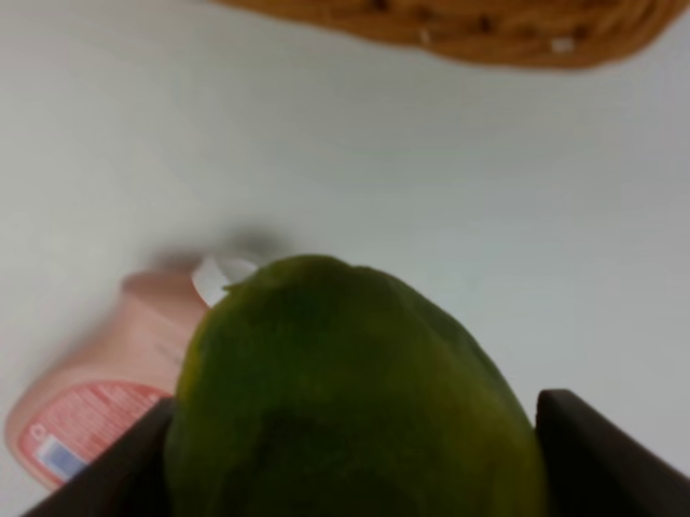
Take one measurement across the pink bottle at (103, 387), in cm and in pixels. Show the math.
Physical size ≈ 10.9 cm
Opposite edges: (30, 471), (218, 257)
Size in pixels = √((218 − 30)² + (471 − 257)²) = 285 px
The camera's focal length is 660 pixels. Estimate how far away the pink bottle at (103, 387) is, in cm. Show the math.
Distance = focal length × physical size ÷ size in pixels = 660 × 10.9 ÷ 285 = 25.2 cm
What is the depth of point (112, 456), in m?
0.10
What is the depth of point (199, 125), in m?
0.24
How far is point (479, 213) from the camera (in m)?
0.26
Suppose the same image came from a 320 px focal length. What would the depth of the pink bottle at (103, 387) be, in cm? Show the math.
Distance = focal length × physical size ÷ size in pixels = 320 × 10.9 ÷ 285 = 12.2 cm
